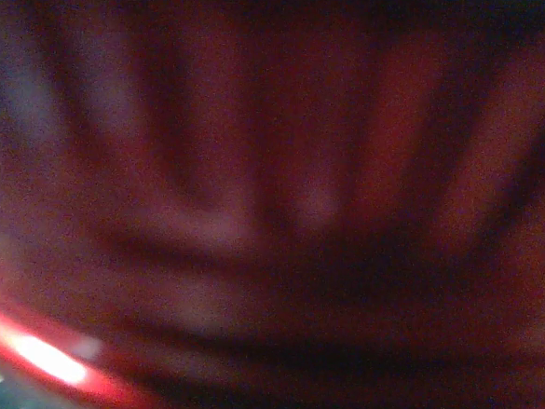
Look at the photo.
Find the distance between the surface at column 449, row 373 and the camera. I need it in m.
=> 0.038 metres
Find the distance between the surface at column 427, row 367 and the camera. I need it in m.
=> 0.039 metres
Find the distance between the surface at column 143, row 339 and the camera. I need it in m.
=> 0.041 metres
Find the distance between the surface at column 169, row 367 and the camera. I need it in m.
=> 0.040 metres
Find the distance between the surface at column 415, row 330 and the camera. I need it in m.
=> 0.040 metres
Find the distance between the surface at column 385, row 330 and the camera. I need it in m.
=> 0.040 metres
